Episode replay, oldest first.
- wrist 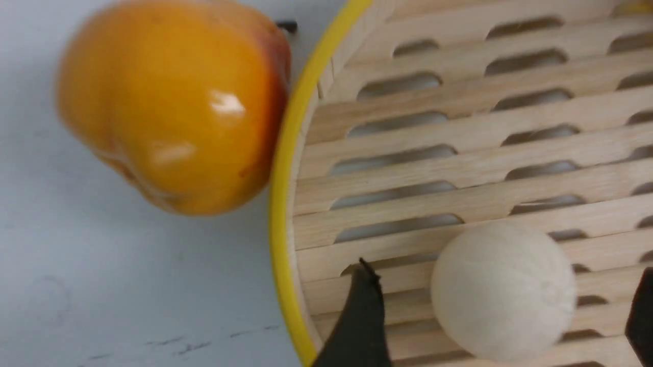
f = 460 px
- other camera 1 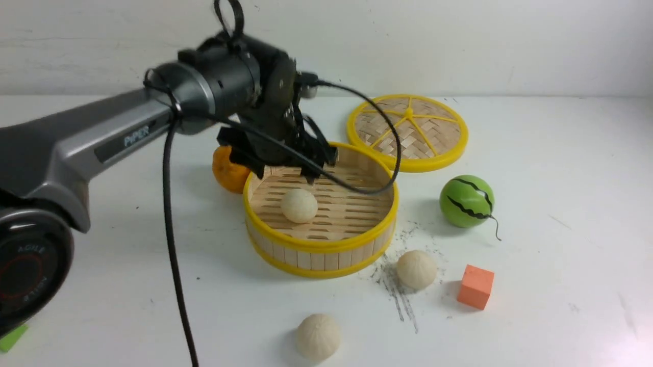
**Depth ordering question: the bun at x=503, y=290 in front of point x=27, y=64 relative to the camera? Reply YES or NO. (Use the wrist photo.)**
YES

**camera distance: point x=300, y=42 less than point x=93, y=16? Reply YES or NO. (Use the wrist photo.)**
NO

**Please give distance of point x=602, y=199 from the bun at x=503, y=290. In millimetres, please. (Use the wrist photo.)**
Around 68 millimeters, point to point.

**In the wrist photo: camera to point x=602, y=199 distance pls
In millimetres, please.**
Maybe 192 millimeters.

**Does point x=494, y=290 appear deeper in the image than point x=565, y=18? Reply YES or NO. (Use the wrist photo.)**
NO

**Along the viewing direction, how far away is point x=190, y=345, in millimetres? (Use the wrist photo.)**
Its depth is about 232 millimeters.

